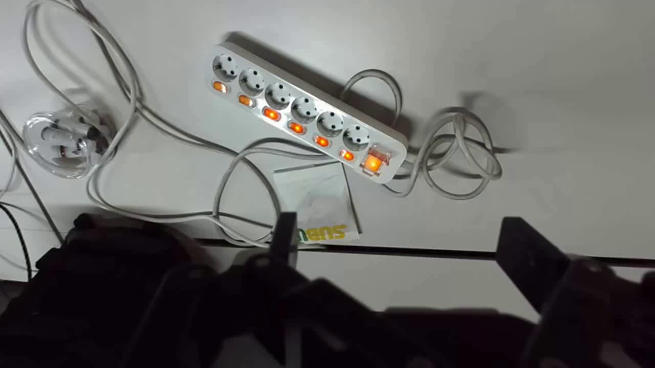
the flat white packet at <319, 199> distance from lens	66 cm.
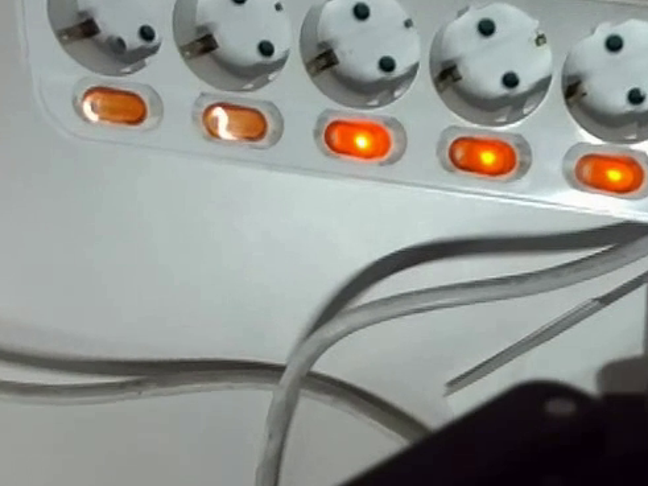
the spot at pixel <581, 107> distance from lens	31 cm.
